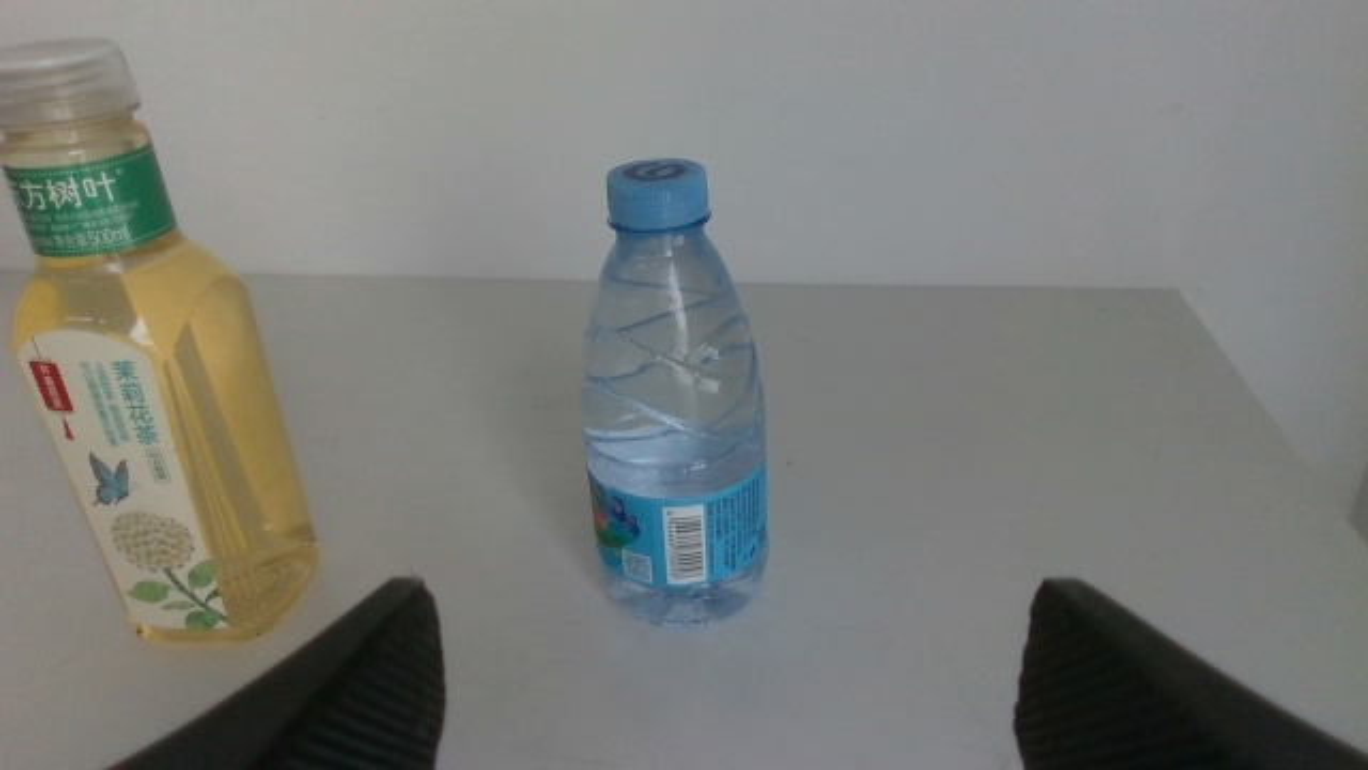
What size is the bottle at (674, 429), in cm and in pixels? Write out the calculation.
True size ≈ 16.3 cm
Edges: (656, 161), (687, 622)
Apparent size = √((687 − 656)² + (622 − 161)²) = 462 px
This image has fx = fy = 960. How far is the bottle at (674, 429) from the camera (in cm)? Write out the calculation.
Depth = focal length × true size / apparent size = 960 × 16.3 / 462 = 33.9 cm
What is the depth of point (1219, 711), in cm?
8.4
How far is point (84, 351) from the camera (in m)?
0.293
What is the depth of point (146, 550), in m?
0.331
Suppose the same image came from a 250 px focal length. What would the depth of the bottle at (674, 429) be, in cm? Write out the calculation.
Depth = focal length × true size / apparent size = 250 × 16.3 / 462 = 8.8 cm
